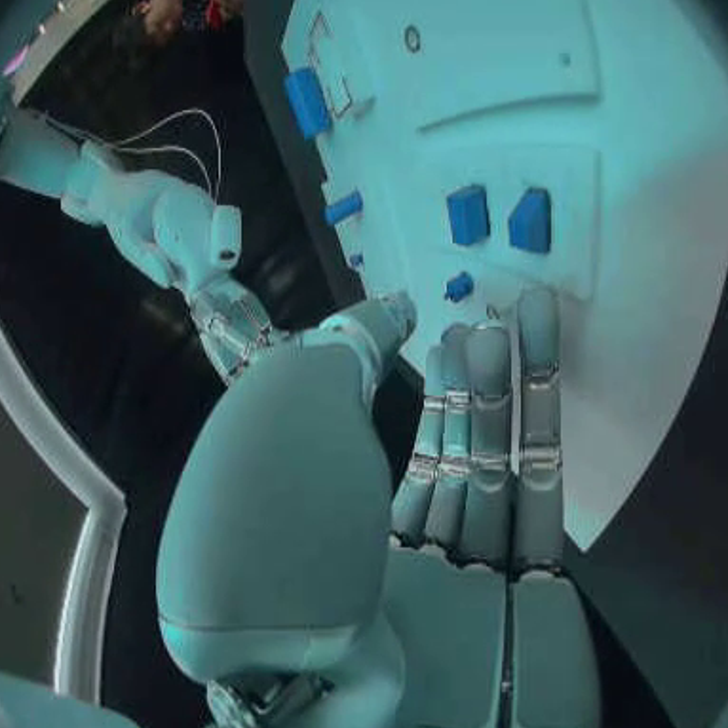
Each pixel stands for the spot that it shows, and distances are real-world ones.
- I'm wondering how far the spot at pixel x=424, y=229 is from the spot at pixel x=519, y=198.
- 9.4 cm
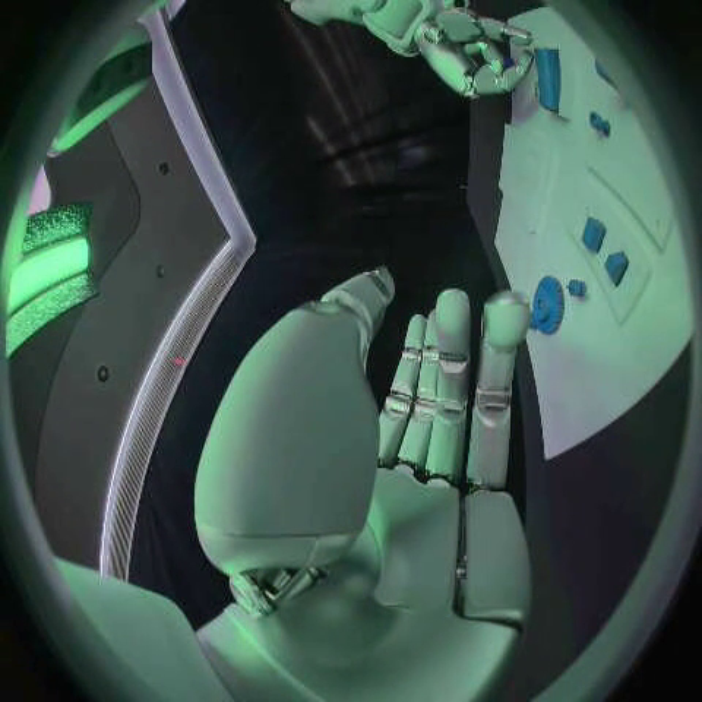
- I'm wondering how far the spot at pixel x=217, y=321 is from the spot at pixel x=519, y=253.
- 159.7 cm
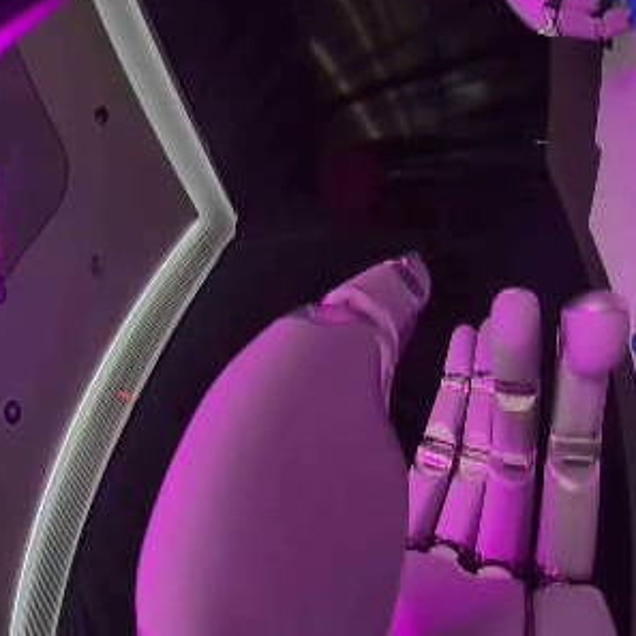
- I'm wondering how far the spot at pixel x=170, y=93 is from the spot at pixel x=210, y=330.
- 112.9 cm
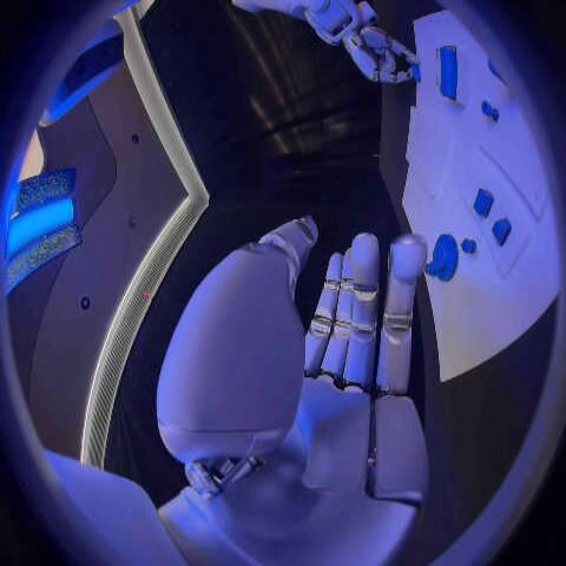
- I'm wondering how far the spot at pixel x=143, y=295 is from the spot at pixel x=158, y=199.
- 69.8 cm
